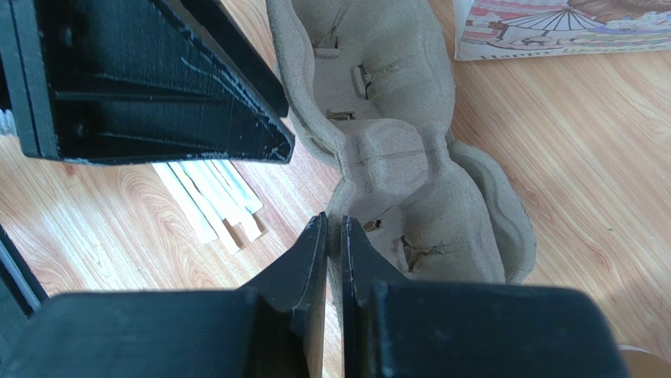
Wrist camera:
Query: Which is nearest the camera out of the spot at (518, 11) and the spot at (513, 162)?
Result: The spot at (518, 11)
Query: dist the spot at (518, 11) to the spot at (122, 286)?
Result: ~0.40 meters
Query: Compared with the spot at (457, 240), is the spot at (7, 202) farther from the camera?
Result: Yes
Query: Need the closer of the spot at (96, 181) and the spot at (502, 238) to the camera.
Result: The spot at (502, 238)
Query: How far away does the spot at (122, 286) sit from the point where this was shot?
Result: ~0.36 meters
